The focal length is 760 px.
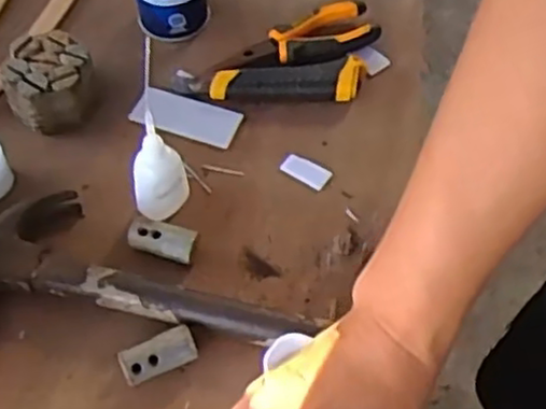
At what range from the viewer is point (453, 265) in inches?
14.47

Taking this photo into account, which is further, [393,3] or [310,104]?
[393,3]

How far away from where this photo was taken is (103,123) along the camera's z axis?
0.643 metres

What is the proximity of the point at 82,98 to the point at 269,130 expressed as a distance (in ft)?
0.515

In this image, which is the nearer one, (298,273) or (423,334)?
(423,334)

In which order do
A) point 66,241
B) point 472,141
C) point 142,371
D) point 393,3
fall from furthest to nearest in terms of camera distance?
point 393,3, point 66,241, point 142,371, point 472,141

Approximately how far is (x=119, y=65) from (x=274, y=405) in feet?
1.322

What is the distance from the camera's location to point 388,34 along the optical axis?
70.9 cm

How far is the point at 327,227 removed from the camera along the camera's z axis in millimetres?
590

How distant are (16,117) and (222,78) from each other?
0.591 feet

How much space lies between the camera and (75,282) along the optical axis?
53.7 cm

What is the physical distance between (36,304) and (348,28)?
372 mm

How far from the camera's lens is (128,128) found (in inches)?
25.26

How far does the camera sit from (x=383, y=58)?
2.248 feet

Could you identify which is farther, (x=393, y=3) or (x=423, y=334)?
(x=393, y=3)

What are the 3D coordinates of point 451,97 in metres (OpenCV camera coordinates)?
(0.085, -0.051, 0.366)

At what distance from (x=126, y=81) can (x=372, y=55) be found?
0.220m

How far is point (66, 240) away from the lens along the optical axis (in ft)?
1.859

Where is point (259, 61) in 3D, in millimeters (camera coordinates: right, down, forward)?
(-12, -126, 672)

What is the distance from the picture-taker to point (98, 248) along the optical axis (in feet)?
1.874

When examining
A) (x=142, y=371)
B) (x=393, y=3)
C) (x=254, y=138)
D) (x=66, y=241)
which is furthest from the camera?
(x=393, y=3)

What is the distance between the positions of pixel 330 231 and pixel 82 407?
222 millimetres

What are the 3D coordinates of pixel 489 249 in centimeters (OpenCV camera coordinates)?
(10.2, 2.1, 36.5)
